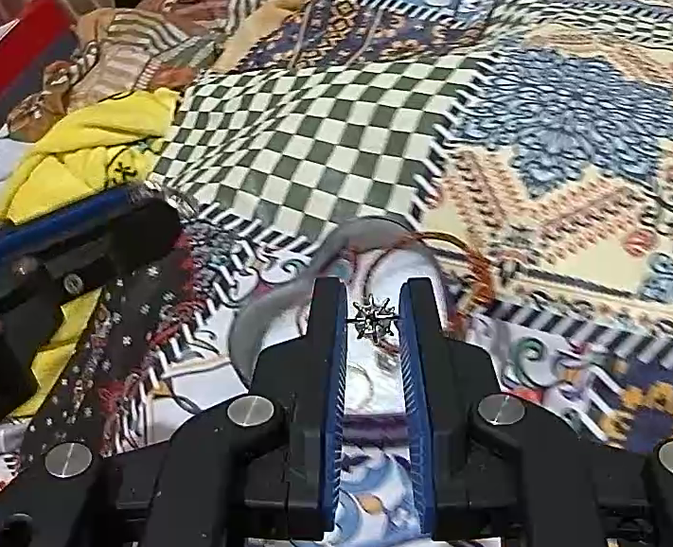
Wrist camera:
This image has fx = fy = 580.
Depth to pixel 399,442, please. Approximately 0.246 meters
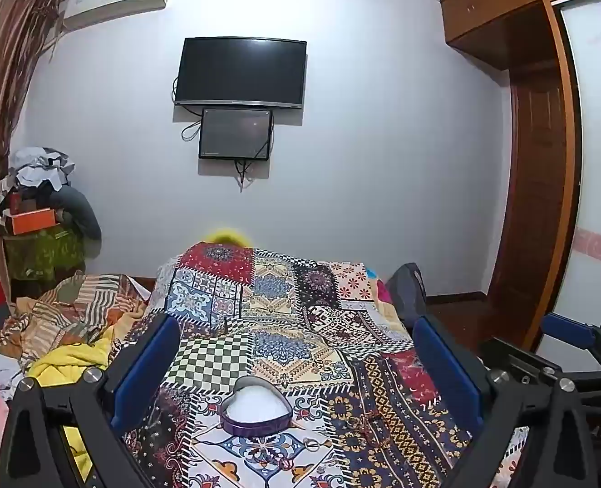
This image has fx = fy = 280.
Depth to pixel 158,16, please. Approximately 1.169 meters
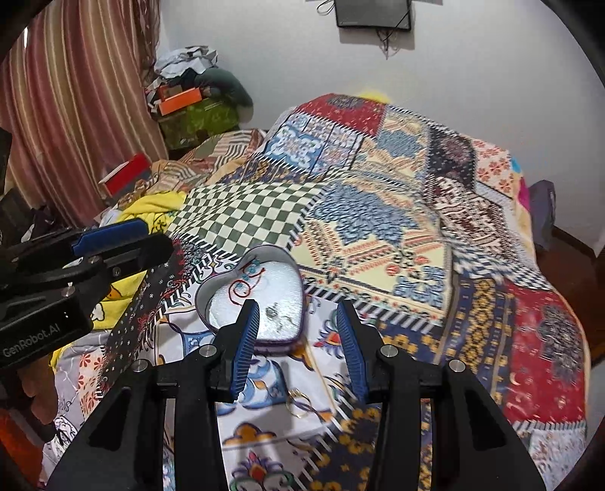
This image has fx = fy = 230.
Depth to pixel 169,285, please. Approximately 0.247 meters
